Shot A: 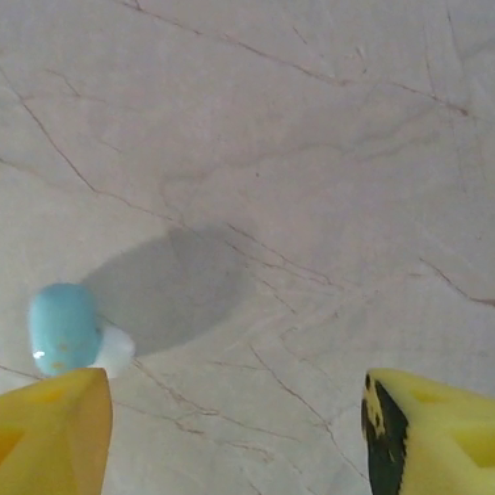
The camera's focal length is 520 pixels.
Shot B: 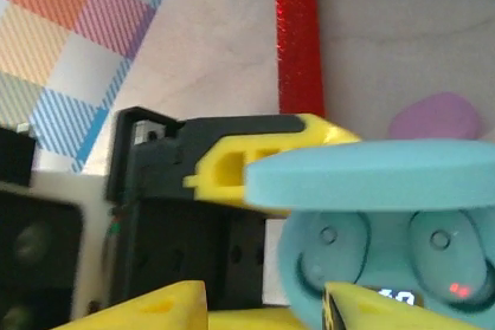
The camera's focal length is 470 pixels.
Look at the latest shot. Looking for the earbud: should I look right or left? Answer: right
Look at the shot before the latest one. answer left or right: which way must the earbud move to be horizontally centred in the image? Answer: right
